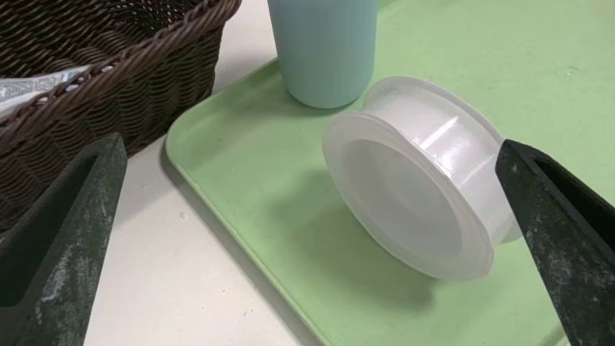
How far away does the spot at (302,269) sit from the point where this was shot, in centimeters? 29.0
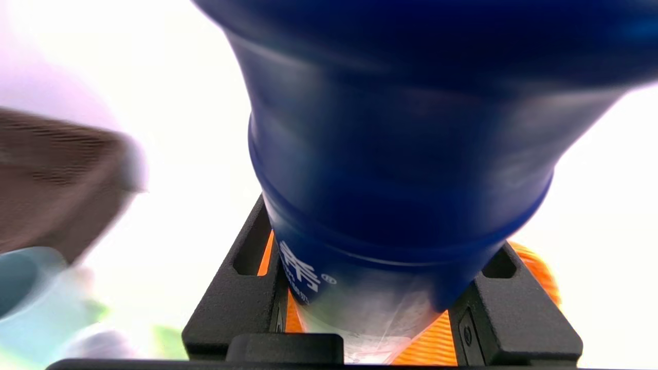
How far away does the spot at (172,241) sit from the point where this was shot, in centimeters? 44.0
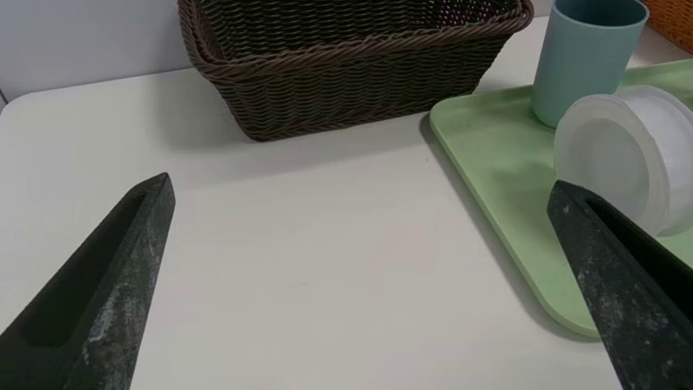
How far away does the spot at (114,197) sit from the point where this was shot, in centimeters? 42.5
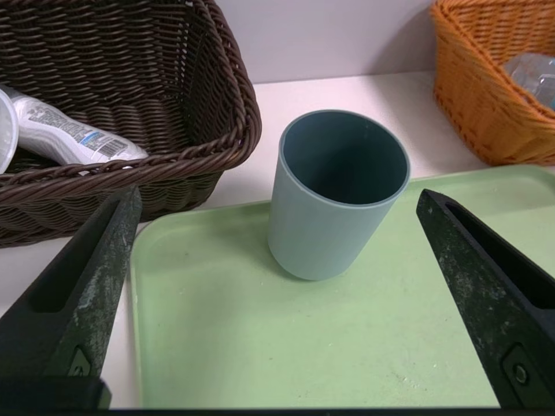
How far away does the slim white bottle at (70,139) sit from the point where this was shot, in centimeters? 26.2
